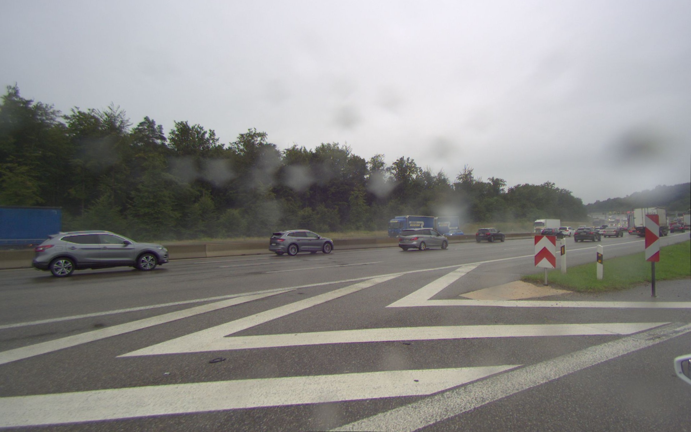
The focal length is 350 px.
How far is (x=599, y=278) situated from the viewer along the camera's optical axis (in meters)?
8.93

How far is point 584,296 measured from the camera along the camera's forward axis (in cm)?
788

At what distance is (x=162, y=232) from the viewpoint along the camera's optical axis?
62.2 metres

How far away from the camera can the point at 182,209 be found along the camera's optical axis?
68951 mm

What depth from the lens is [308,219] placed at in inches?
3149

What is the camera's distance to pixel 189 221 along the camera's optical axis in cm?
6704

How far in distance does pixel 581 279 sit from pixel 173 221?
234 ft

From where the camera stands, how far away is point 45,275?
1219 centimetres

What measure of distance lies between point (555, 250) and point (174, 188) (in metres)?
73.3

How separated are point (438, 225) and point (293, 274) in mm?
57915

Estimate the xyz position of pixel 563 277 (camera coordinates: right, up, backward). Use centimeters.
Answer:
(511, -135, -842)

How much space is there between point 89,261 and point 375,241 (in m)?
23.1

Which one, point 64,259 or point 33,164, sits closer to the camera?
point 64,259

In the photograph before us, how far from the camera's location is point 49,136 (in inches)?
2630

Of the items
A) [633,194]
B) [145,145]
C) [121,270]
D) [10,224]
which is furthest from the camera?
[145,145]

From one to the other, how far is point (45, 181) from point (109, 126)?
2209 centimetres

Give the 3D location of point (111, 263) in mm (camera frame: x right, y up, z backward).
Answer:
(-9088, -1667, -13631)

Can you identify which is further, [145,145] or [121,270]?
[145,145]

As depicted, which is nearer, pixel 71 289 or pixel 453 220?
pixel 71 289

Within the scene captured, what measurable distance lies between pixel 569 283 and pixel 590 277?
69 cm

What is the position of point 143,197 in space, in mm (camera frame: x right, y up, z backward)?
(-34402, 3460, -59634)

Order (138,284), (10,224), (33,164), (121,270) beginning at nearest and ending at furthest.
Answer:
(138,284), (121,270), (10,224), (33,164)

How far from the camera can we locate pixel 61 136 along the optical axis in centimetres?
7213
